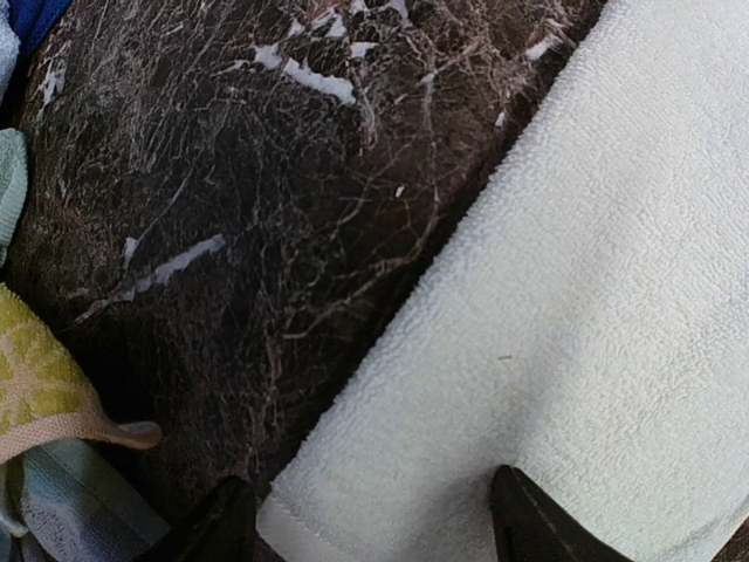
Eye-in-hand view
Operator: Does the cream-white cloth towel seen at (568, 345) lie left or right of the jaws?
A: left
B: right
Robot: B
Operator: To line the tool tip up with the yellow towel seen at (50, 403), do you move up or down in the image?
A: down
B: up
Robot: B
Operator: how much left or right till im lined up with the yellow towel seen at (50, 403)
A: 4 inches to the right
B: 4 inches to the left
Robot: B
